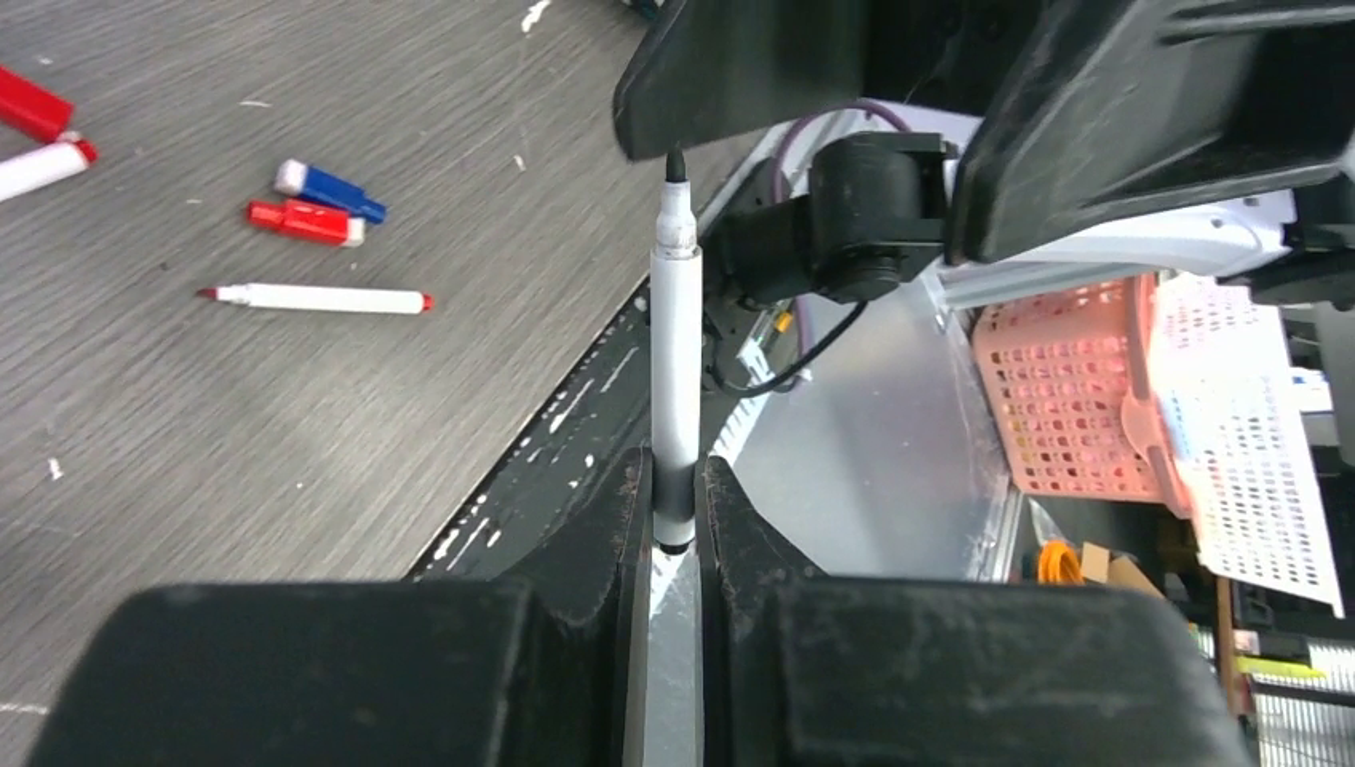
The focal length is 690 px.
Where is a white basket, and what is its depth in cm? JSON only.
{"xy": [1221, 374], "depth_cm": 64.2}
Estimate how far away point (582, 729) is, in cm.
6.1
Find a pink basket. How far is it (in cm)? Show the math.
Pixel: (1060, 342)
Edge pixels: (997, 422), (1155, 398)
Apparent size = √((1155 - 997)² + (422 - 398)²) = 160 px
True size ≈ 16.3 cm
Depth = focal length × true size / apparent size = 690 × 16.3 / 160 = 70.3 cm
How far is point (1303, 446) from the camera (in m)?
0.62
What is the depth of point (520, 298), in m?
0.35
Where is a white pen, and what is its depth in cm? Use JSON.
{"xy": [256, 294], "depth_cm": 25.5}
